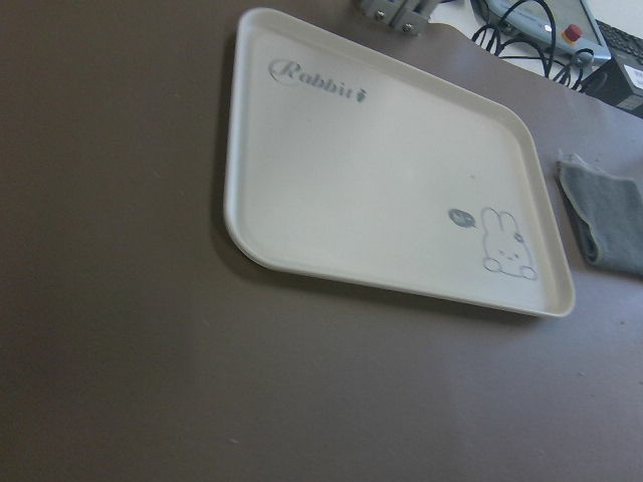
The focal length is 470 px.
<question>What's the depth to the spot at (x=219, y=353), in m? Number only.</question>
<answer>0.26</answer>
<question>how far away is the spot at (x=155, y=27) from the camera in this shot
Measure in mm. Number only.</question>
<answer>332</answer>
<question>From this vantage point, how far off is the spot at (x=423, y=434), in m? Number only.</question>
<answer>0.30</answer>
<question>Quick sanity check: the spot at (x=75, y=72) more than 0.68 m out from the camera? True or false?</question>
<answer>false</answer>
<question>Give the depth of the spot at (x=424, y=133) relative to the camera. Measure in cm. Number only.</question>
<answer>42</answer>
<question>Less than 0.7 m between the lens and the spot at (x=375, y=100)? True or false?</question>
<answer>true</answer>
